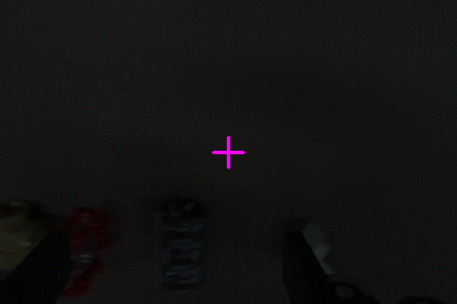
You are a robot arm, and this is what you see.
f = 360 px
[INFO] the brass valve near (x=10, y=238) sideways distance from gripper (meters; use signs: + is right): -0.100
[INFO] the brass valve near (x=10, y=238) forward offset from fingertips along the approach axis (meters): 0.044
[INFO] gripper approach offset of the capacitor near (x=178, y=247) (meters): 0.035
